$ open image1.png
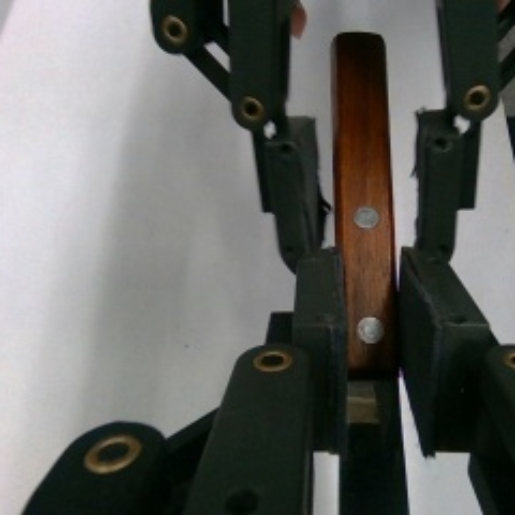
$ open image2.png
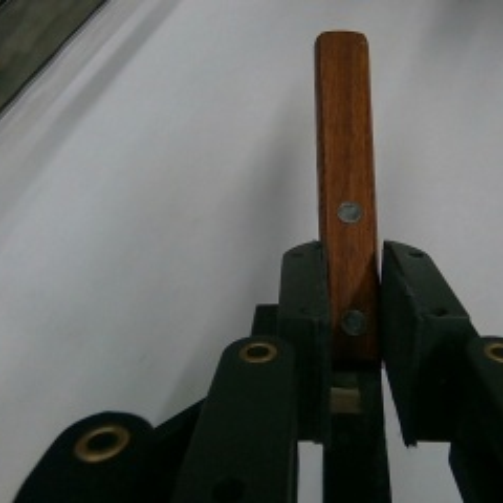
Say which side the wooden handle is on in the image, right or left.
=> right
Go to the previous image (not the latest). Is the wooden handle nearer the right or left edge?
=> right
